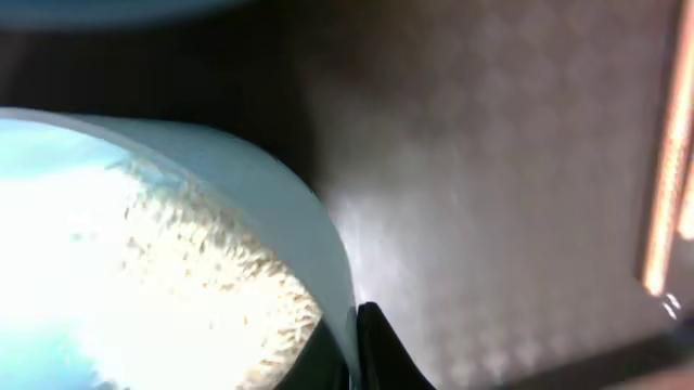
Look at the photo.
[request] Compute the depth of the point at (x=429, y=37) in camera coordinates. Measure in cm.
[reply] ~11.7 centimeters
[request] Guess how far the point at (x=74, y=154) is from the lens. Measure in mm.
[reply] ~93 millimeters
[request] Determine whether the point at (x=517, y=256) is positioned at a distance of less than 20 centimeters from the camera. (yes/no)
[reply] yes
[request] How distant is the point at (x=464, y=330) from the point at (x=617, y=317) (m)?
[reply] ~0.082 meters
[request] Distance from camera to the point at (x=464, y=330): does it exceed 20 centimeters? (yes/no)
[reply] no
